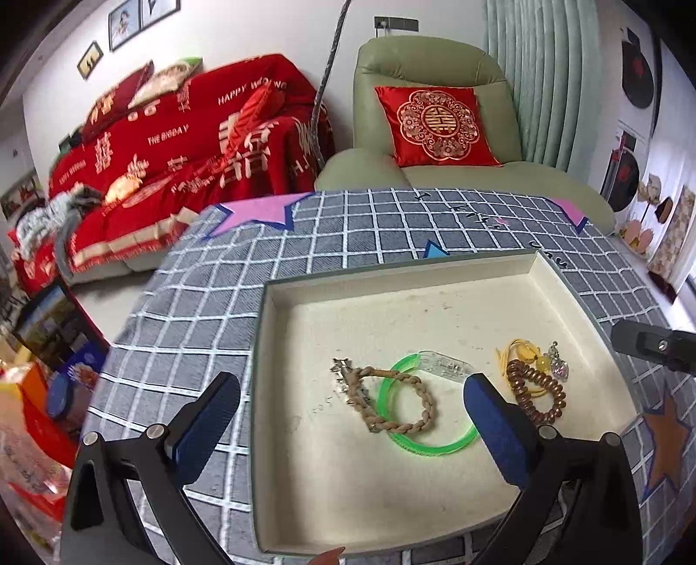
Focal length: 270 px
Camera-to-spot at x=192, y=297 range (centimeters)?
Answer:
26.4
Can you tell how far the spot at x=327, y=91 is from the camera (centimeters)?
Answer:
115.3
Depth to the spot at x=312, y=386, please. Give it in centimeters.
Answer:
18.8
Please tell me the depth of the spot at x=554, y=341 as seen from the camera. Give it in centimeters.
Answer:
19.5
Please tell me the depth of the spot at x=343, y=295 as seen from the camera. Give it in centimeters.
Answer:
24.4
What's the distance from my viewpoint to the spot at x=387, y=320 (centimeters)?
Answer:
22.7
